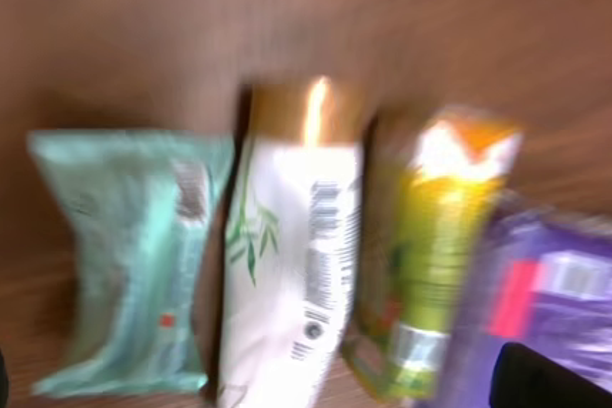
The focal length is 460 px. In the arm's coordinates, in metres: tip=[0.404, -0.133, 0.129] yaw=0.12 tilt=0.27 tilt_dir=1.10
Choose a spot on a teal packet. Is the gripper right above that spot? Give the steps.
Teal packet: pixel (136, 181)
Where the gripper would land: (201, 224)
Offset right in the picture: about -0.027 m
Offset up in the picture: about 0.019 m
Picture right, in the arm's axes = (cos(yaw), sin(yaw)) = (cos(0.12), sin(0.12)) = (0.993, 0.120)
Picture up, in the arm's axes = (-sin(yaw), cos(yaw)) = (-0.120, 0.993)
Move = offset right * picture right + offset up * picture up = -0.027 * (0.993, 0.120) + 0.019 * (-0.120, 0.993) = (-0.029, 0.016) m
Goal = tip + move = (0.404, -0.133) + (-0.029, 0.016) = (0.375, -0.117) m
Distance to move = sqrt((-0.029)^2 + 0.016^2) = 0.033 m
Lined up (within 0.02 m)? 0.033 >= 0.02, so no
